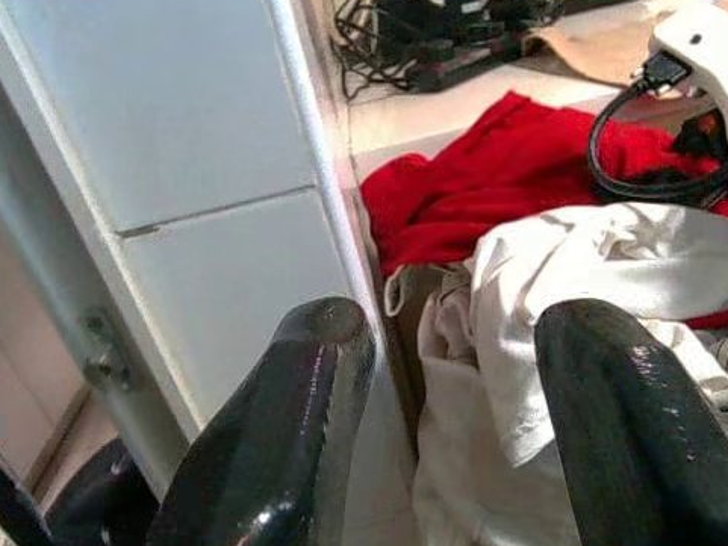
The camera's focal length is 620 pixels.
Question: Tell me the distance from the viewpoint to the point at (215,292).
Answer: 36.5 cm, roughly.

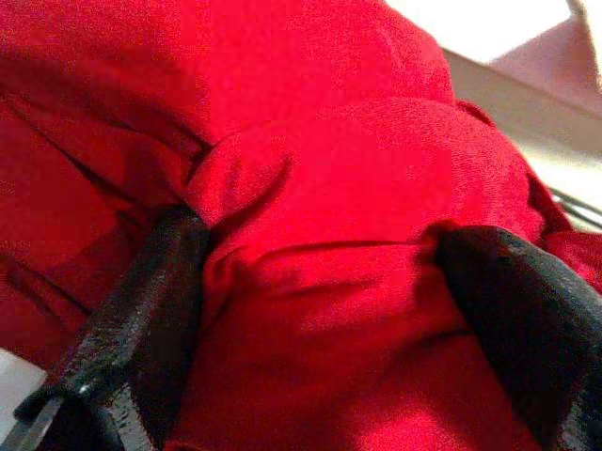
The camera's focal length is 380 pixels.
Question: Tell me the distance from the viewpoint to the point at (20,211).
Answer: 8.7 cm, roughly.

